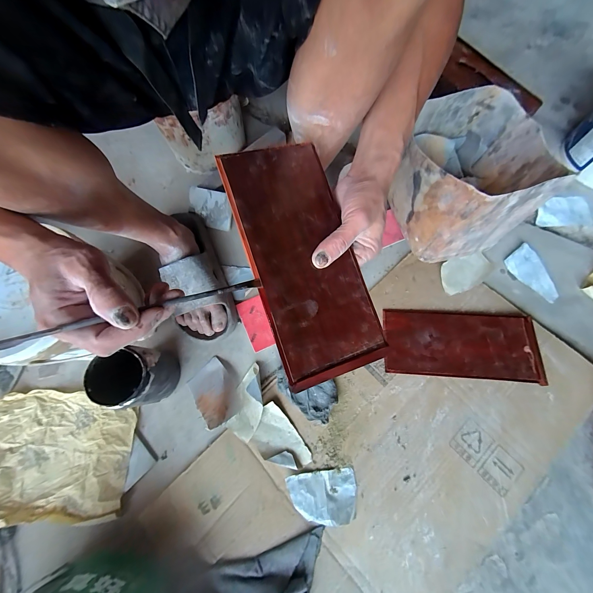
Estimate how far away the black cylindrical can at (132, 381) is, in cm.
42.7
